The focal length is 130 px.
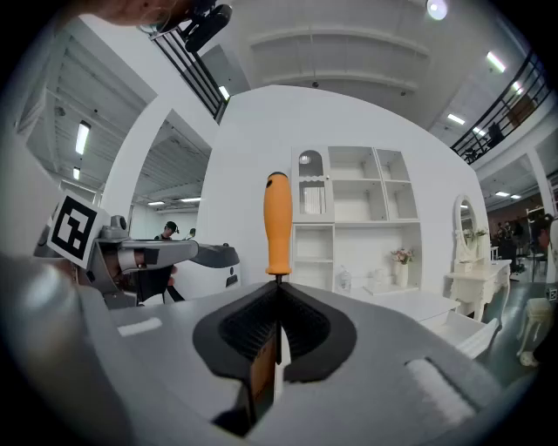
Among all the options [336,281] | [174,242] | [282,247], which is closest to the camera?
[282,247]

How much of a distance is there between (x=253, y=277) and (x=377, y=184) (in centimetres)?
128.3

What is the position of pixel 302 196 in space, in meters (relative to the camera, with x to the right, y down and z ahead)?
(0.163, -0.168, 0.902)

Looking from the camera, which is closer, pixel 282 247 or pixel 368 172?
pixel 282 247

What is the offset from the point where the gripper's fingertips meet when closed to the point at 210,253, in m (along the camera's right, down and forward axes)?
(-0.382, 0.139, 0.585)

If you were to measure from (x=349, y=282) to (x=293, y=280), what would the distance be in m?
0.405

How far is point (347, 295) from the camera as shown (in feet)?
2.529

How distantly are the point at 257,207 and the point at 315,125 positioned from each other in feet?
3.649

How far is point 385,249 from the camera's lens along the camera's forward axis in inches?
36.16

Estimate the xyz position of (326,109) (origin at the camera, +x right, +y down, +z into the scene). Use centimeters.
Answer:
(58.7, -136.8, 128.3)

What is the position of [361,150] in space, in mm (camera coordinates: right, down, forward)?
(683, -581, 910)

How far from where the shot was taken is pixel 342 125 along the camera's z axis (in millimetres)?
1191

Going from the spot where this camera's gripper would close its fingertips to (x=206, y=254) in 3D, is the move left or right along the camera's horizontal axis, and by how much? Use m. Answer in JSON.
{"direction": "left", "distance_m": 0.399}

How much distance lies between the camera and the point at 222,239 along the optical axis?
1.258 m

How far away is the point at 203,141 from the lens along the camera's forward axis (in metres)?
1.420

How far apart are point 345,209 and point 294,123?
3.721 ft

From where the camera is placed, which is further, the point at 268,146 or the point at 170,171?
the point at 170,171

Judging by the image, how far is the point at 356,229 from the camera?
1.008 meters

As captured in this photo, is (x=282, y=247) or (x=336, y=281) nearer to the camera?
(x=282, y=247)

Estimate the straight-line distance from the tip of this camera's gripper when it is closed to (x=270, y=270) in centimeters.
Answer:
1.1

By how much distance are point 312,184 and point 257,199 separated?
555 mm

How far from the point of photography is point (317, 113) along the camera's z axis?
1287mm

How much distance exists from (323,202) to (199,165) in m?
2.511

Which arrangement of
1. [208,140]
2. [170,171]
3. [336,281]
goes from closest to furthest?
1. [336,281]
2. [208,140]
3. [170,171]

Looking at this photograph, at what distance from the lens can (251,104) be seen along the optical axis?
1.565 m

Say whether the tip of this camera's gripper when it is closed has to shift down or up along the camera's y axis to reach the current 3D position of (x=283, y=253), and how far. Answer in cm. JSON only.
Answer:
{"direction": "up", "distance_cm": 2.5}

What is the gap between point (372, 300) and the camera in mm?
628
